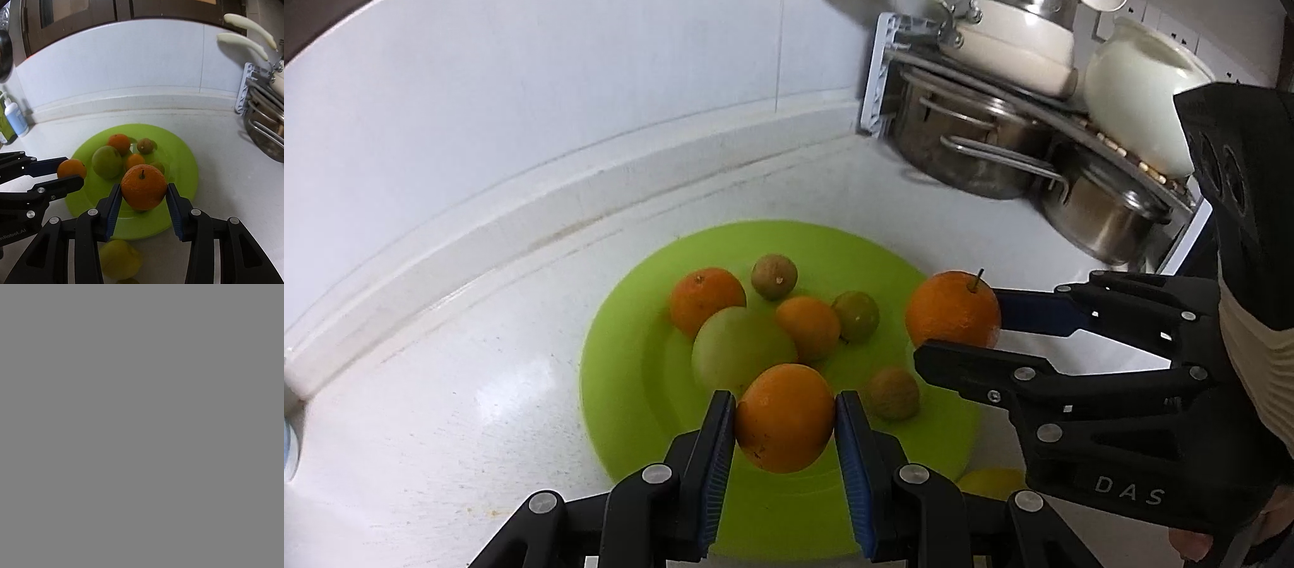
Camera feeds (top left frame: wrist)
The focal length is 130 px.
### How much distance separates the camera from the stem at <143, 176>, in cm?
about 10 centimetres

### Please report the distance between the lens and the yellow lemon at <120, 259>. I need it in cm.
about 9 centimetres

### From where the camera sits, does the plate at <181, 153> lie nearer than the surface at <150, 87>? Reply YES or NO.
YES

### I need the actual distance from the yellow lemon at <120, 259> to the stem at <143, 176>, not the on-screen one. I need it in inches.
about 3 inches

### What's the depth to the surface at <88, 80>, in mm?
about 325 millimetres

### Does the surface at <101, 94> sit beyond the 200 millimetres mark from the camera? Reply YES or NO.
YES

